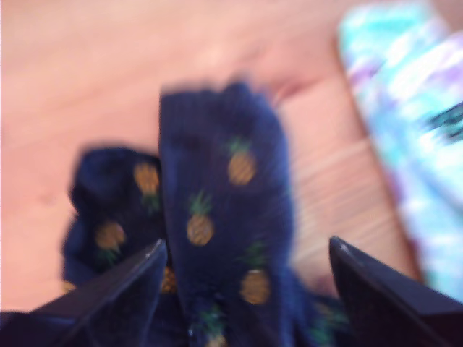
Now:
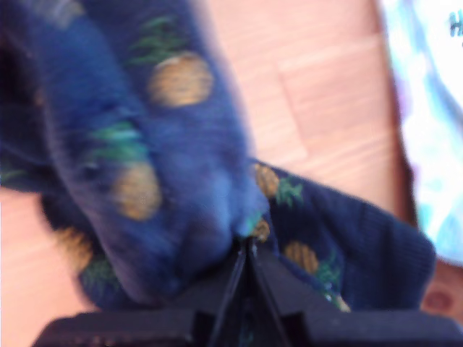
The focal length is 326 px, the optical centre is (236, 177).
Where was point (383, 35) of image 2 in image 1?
[370, 138]
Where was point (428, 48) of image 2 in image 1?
[408, 144]
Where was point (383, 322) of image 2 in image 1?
on the gripper
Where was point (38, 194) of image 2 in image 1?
hidden
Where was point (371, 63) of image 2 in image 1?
[365, 162]
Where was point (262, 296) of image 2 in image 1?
on the gripper
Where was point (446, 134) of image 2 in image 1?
[437, 210]
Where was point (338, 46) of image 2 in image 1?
[337, 153]
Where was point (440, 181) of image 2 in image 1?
[441, 249]
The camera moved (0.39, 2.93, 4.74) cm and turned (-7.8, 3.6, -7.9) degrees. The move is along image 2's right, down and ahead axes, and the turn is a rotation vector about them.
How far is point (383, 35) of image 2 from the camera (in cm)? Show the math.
Match in image 1: (370, 138)
Lens distortion: small
Without the rotation = (370, 138) rotated by (7.8, -3.6, 7.9) degrees = (356, 111)
Shift in y = 111 - 35 = 76 px
Pixels from centre = 111 - 177 = -66 px
Depth = (focal length × move down - pixels from centre × move ahead) / shift = (326 × 2.93 - (-66) × 4.74) / 76 = (955.18 - (-312.84)) / 76 = 1268.02 / 76 = 16.7 cm
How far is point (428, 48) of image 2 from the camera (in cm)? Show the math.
Match in image 1: (408, 144)
Lens distortion: small
Without the rotation = (408, 144) rotated by (7.8, -3.6, 7.9) degrees = (391, 123)
Shift in y = 123 - 48 = 75 px
Pixels from centre = 123 - 177 = -54 px
Depth = (focal length × move down - pixels from centre × move ahead) / shift = (326 × 2.93 - (-54) × 4.74) / 75 = (955.18 - (-255.96)) / 75 = 1211.14 / 75 = 16.1 cm
